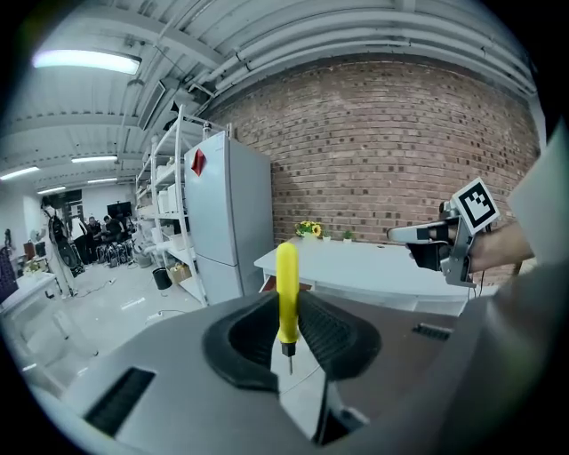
Measured from the camera, is the spot at (179, 148) farther than the spot at (244, 131)? Yes or no? -> no
Point to the screwdriver, then give the depth in centimeters. Answer "none" if you can't see it. -> (286, 289), 10 centimeters
